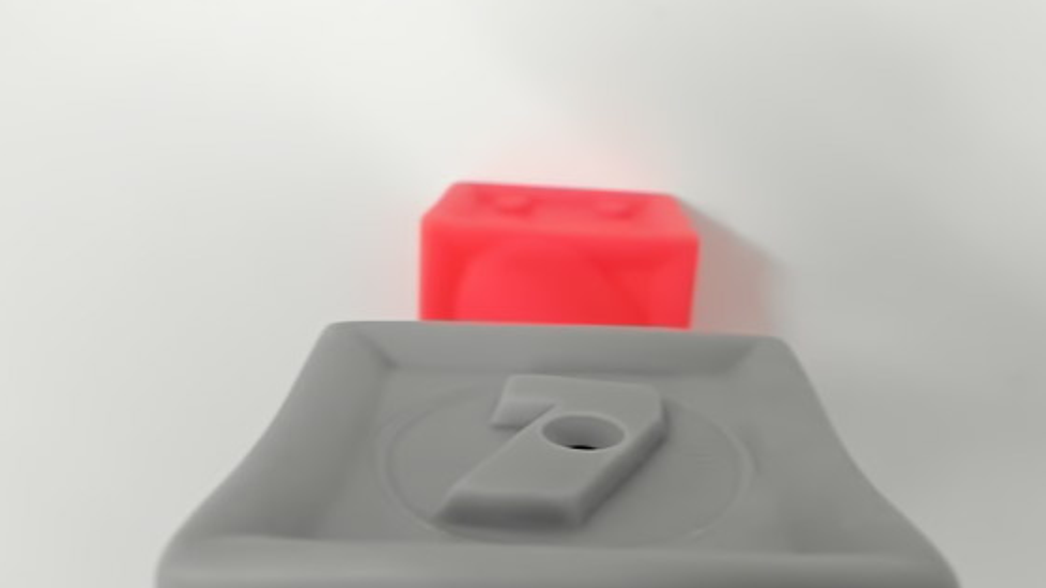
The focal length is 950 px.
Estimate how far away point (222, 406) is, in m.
0.242
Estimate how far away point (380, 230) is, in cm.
23.0
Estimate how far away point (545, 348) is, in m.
0.104
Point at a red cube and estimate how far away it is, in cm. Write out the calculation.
Position in the image: (509, 254)
Opposite edges: (420, 250), (694, 258)
Size in pixels = sqrt((694 - 420)^2 + (258 - 250)^2) = 274 px
Real size: about 5.3 cm
Depth = focal length * real size / size in pixels = 950 * 5.3 / 274 = 18.4 cm
